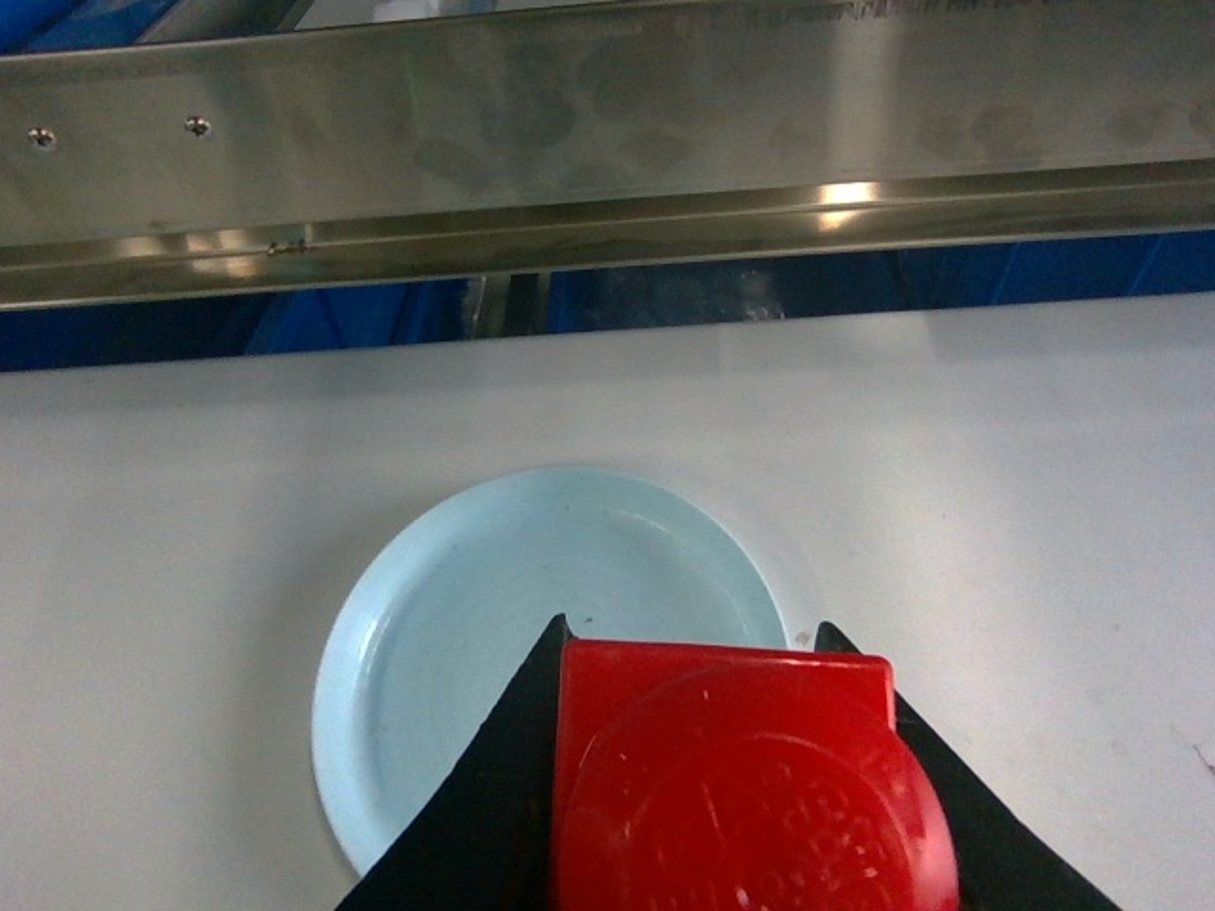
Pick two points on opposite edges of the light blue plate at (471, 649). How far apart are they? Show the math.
Actual size: about 18.0 cm
Edges: (312, 735), (714, 520)
Size in the image = sqrt((714 - 312)^2 + (735 - 520)^2) = 456 px
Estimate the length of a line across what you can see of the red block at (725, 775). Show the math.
Actual size: about 3.2 cm
Edges: (555, 775), (925, 775)
Size in the image = 925 - 555 = 370 px
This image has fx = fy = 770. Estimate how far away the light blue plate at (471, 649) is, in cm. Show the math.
Distance from the camera = focal length * actual size / size in the image = 770 * 18.0 / 456 = 30.4 cm
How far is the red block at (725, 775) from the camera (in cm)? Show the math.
Distance from the camera = focal length * actual size / size in the image = 770 * 3.2 / 370 = 6.7 cm
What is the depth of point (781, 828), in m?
0.061
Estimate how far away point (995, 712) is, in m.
0.293
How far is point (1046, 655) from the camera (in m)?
0.304
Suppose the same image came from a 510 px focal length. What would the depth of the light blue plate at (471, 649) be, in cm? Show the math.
Distance from the camera = focal length * actual size / size in the image = 510 * 18.0 / 456 = 20.1 cm
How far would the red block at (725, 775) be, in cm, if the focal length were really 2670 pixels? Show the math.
Distance from the camera = focal length * actual size / size in the image = 2670 * 3.2 / 370 = 23.1 cm
